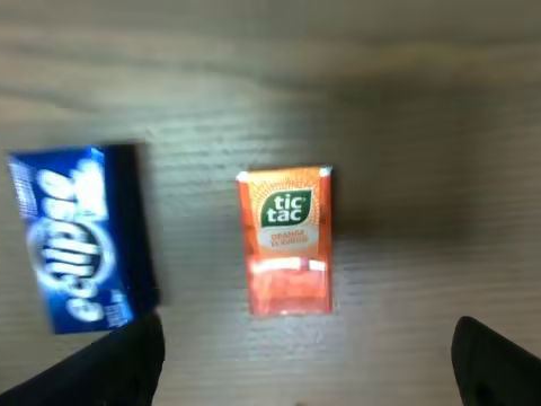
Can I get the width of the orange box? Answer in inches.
1.5 inches
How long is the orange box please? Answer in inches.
2.6 inches
